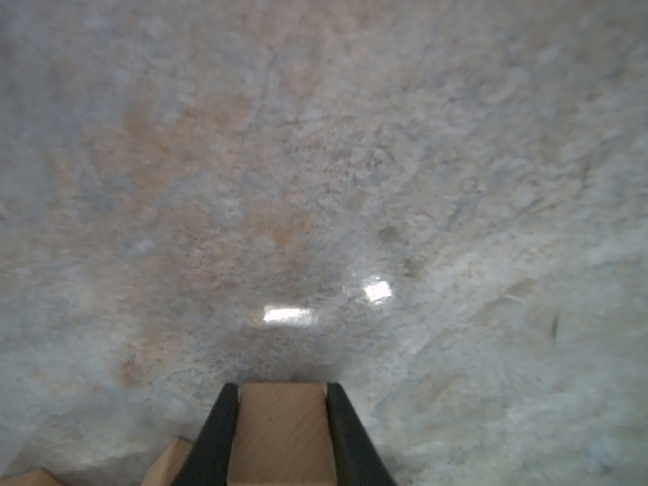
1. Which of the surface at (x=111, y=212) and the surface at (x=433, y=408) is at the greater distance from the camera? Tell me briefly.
Farther: the surface at (x=433, y=408)
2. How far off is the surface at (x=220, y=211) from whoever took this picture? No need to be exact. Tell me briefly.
Estimated at 7 centimeters.
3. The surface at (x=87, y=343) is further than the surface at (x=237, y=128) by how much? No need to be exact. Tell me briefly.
It's 2 centimeters farther away.
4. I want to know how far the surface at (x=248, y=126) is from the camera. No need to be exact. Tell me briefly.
Maybe 6 centimeters.
